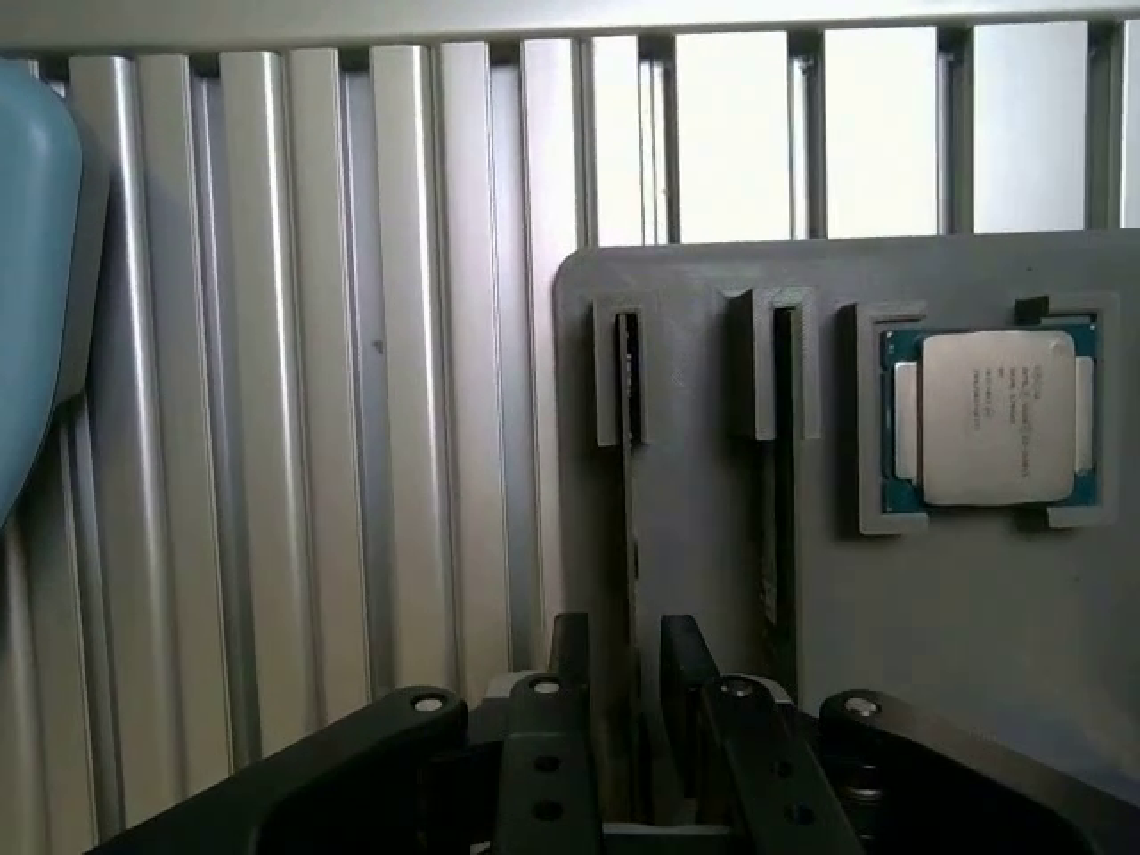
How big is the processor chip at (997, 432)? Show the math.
Physical size: about 4.2 cm
Endpoints: (997, 330), (997, 504)
Size in pixels = 504 - 330 = 174 px
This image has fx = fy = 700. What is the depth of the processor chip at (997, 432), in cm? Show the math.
Distance from the camera = focal length * physical size / size in pixels = 700 * 4.2 / 174 = 16.9 cm
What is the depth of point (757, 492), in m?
0.185
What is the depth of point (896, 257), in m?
0.181
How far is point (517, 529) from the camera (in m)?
0.195
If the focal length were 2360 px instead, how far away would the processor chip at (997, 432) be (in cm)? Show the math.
Distance from the camera = focal length * physical size / size in pixels = 2360 * 4.2 / 174 = 57.0 cm
